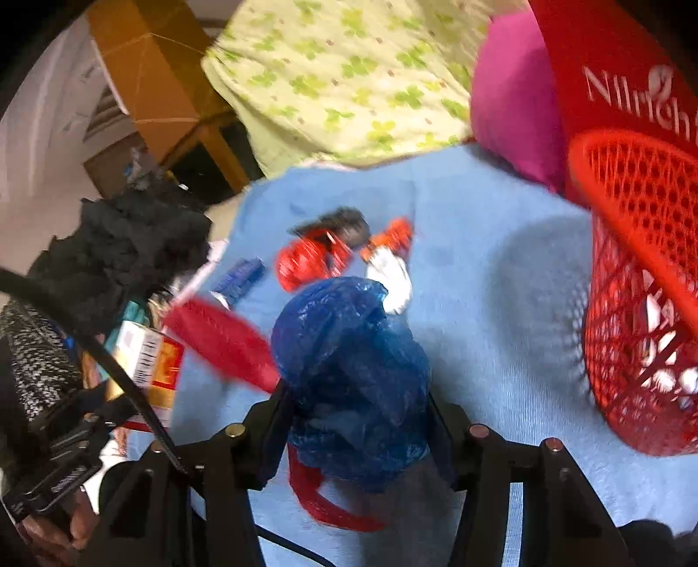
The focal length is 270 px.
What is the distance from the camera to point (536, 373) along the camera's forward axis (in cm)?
15.6

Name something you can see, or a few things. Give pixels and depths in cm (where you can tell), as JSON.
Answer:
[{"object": "red mesh basket", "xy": [637, 279]}, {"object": "crumpled blue plastic bag", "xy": [349, 371], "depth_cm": 9.5}, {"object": "red plastic bag", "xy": [227, 340], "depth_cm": 14.0}]

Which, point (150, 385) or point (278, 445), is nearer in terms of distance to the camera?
point (278, 445)

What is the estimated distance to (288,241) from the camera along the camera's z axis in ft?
1.672

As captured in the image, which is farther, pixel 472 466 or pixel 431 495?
pixel 431 495

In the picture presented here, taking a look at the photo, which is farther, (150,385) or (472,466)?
(150,385)

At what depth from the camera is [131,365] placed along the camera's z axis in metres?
0.141

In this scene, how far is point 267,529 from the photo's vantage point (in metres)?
0.148

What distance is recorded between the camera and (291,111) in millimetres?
749

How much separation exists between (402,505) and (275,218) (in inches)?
26.06

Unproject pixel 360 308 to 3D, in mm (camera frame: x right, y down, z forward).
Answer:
(3, 1, 100)

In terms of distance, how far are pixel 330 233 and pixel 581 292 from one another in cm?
30.2

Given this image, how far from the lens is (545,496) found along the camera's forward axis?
44 millimetres

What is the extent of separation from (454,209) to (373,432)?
0.330 meters

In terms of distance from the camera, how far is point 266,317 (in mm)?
357

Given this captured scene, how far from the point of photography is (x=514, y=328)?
0.619 feet

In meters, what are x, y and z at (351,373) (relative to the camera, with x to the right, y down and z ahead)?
(-0.001, 0.024, 0.095)

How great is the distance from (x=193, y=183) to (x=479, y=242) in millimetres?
1215
